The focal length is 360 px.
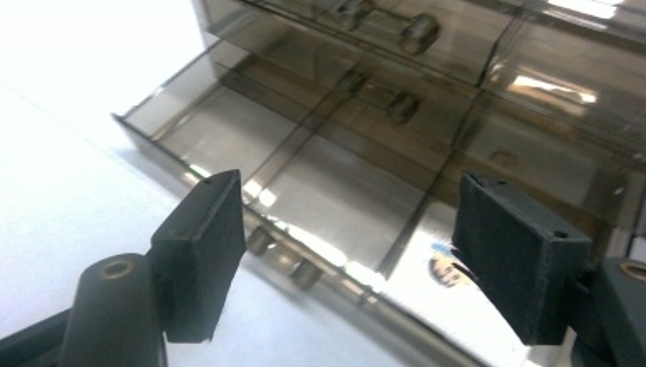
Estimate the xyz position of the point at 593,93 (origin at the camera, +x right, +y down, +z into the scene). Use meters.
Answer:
(0.080, -0.027, 0.107)

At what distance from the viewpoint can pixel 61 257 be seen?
169mm

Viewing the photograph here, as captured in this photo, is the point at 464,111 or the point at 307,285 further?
the point at 307,285

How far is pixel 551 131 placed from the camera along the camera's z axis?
0.124 m

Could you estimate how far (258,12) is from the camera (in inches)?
6.45

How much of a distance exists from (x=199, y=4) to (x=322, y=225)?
130mm

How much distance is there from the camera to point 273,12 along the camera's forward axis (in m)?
0.159

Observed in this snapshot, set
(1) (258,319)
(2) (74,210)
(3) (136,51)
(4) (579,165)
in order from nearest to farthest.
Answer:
(4) (579,165) < (1) (258,319) < (2) (74,210) < (3) (136,51)

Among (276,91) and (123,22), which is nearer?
(276,91)

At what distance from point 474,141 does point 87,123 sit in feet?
0.711

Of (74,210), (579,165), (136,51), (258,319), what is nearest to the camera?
(579,165)

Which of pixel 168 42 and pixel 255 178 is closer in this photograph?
pixel 255 178

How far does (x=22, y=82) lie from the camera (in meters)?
0.240

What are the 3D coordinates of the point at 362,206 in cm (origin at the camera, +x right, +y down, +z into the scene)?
(1.9, 1.2, 18.0)

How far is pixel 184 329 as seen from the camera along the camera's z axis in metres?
0.067

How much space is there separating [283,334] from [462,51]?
12.6cm

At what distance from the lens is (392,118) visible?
0.147 metres

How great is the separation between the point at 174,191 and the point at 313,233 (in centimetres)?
7.6

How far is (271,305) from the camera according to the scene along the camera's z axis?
15.5 cm

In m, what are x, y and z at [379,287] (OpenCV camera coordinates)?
(0.024, 0.045, 0.158)

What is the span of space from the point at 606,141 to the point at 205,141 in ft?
0.589

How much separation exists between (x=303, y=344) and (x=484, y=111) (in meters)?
0.113

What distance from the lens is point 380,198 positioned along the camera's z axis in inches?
7.16
